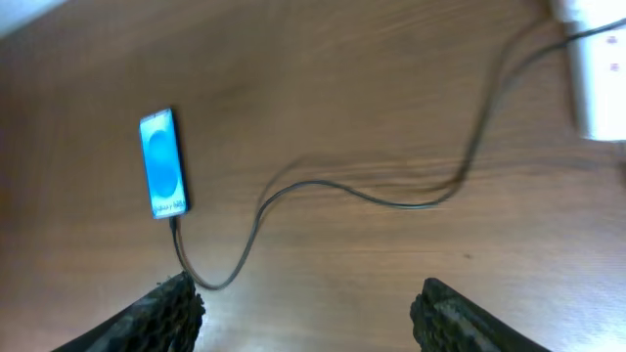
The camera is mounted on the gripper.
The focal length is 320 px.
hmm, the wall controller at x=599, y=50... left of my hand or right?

right

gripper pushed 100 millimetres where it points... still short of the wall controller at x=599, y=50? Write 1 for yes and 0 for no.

1

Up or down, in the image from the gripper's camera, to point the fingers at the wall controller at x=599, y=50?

up

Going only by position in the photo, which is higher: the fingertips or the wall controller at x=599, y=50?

the wall controller at x=599, y=50

